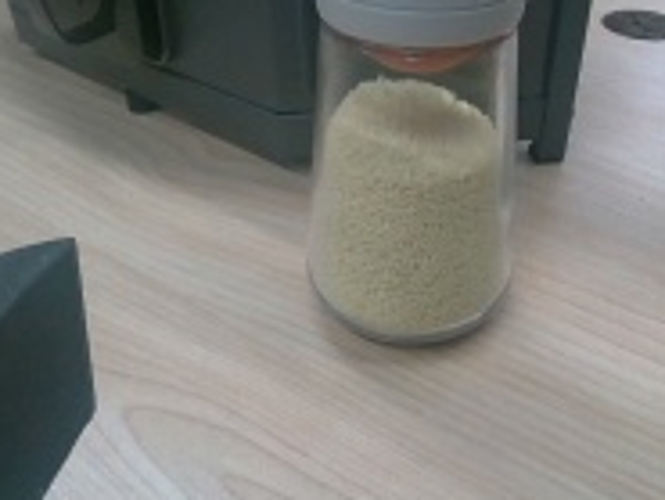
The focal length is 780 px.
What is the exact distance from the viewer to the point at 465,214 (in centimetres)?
23.5

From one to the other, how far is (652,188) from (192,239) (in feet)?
0.655

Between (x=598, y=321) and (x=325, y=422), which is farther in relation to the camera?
(x=598, y=321)

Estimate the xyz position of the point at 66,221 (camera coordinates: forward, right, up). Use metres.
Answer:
(0.332, -0.110, 0.012)

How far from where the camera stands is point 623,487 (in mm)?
217

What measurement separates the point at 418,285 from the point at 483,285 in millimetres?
25

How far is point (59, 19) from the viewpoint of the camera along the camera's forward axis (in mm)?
371

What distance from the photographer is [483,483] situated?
0.221m

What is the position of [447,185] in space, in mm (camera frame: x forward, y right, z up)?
(227, 34, 19)

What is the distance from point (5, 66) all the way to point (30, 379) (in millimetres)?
427

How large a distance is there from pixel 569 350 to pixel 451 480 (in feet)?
0.222

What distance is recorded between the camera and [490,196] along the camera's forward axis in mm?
238

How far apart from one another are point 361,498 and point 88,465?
0.260 feet

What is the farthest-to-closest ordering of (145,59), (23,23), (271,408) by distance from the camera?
(23,23), (145,59), (271,408)

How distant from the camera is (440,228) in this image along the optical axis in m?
0.234

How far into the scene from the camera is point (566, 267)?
0.296m

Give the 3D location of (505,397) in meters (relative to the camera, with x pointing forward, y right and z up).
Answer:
(0.245, 0.055, -0.046)

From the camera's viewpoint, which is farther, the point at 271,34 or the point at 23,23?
the point at 23,23

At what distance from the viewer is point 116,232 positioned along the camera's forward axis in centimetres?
32.4

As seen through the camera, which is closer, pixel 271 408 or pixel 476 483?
pixel 476 483

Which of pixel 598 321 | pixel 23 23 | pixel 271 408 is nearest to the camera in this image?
pixel 271 408

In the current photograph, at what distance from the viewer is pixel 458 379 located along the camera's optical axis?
252mm

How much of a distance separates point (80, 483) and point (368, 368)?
0.303 ft
